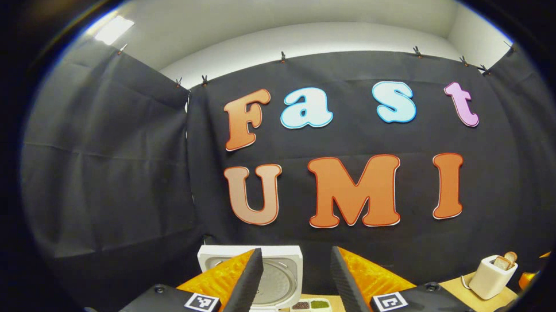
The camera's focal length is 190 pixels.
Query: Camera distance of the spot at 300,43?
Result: 39.8 inches
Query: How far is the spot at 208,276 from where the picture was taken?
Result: 3.5 inches
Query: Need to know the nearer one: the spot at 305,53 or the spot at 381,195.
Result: the spot at 381,195
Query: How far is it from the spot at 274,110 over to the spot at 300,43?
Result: 24.8 inches
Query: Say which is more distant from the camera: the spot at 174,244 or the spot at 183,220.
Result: the spot at 183,220
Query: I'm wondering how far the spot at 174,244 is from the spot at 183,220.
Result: 6.5 inches
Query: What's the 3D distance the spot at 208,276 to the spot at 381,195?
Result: 26.0 inches
